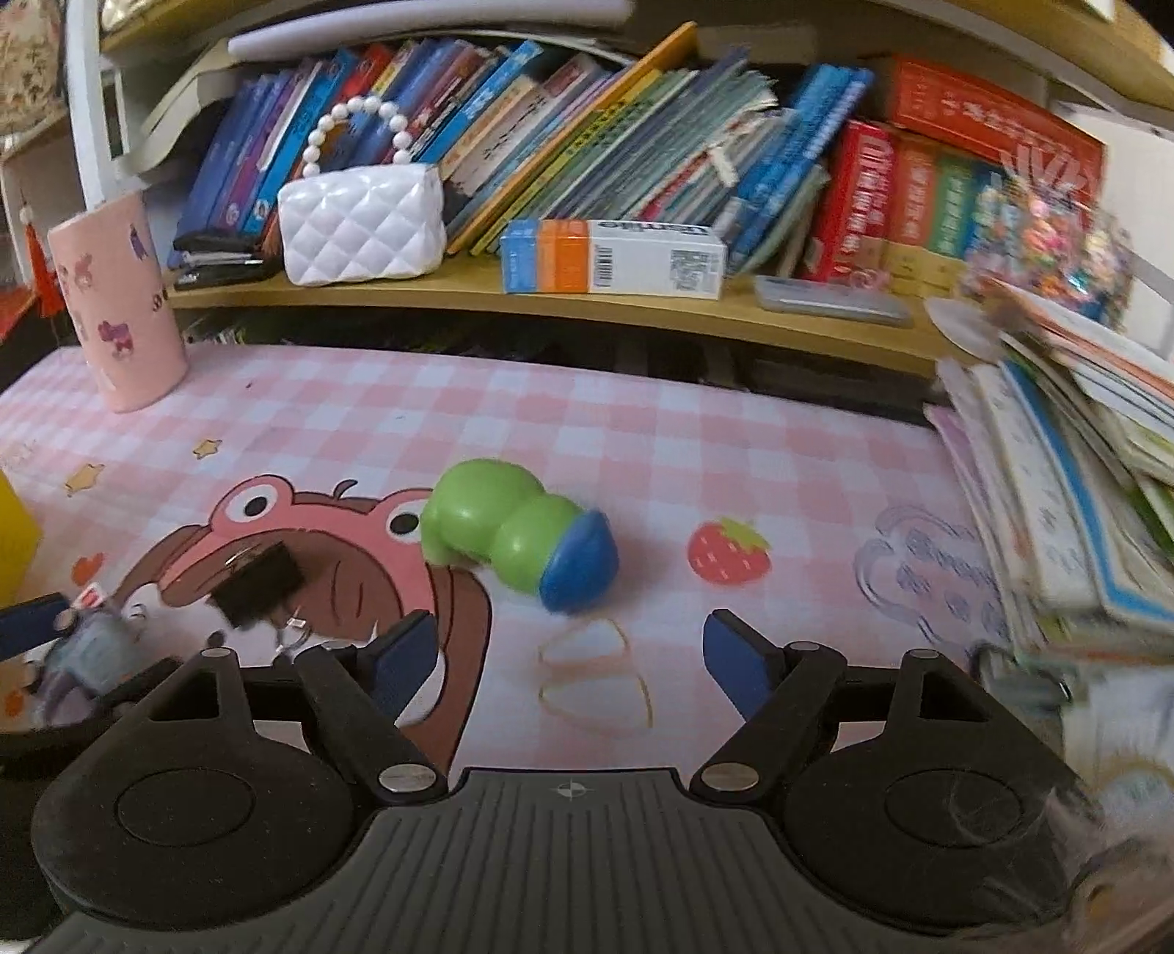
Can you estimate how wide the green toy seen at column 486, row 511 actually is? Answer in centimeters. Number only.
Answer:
4
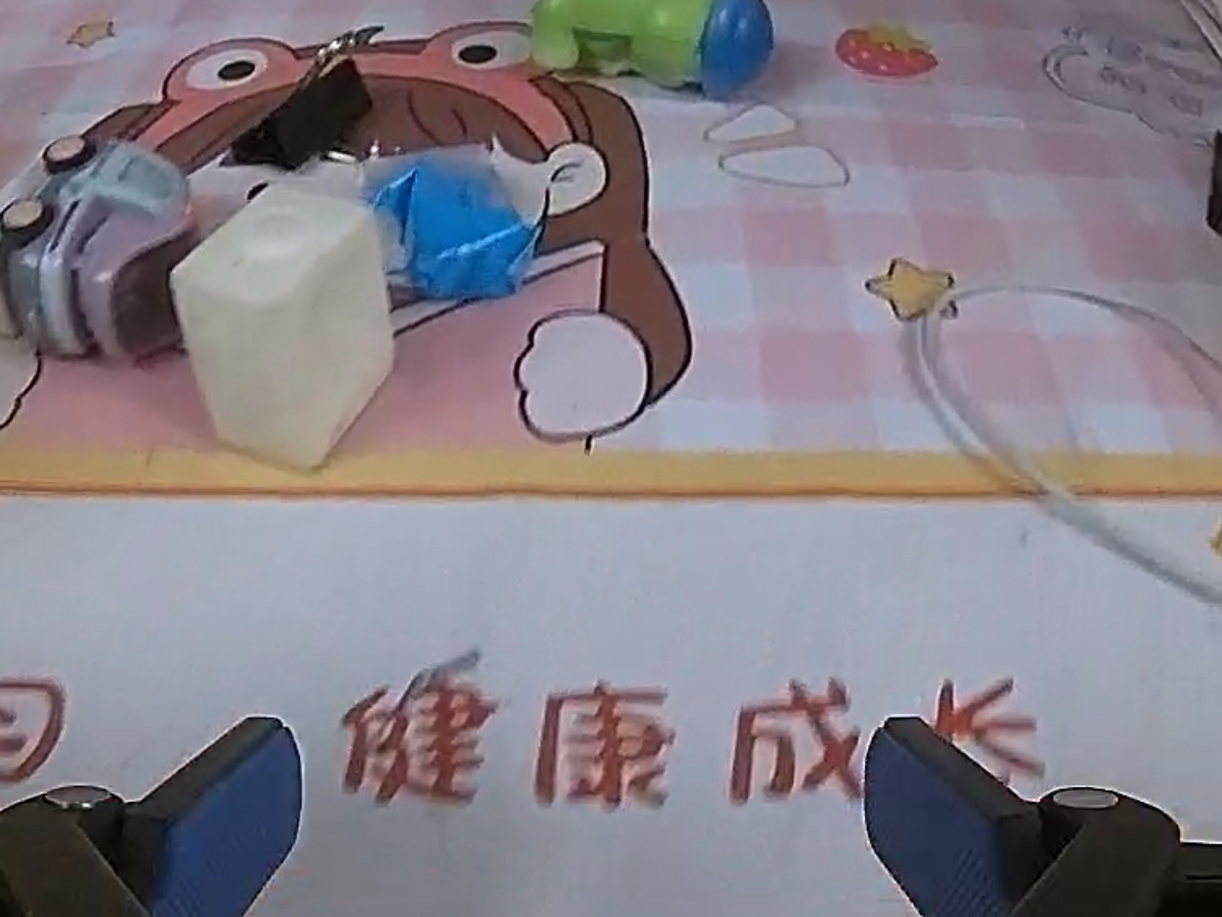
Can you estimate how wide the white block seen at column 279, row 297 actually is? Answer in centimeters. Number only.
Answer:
5
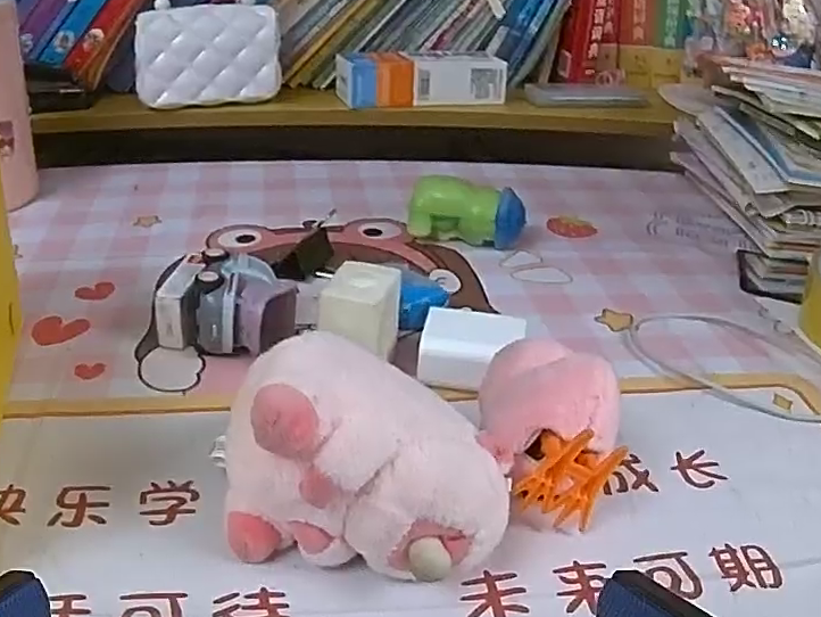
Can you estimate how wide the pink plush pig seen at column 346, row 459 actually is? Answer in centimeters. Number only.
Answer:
7
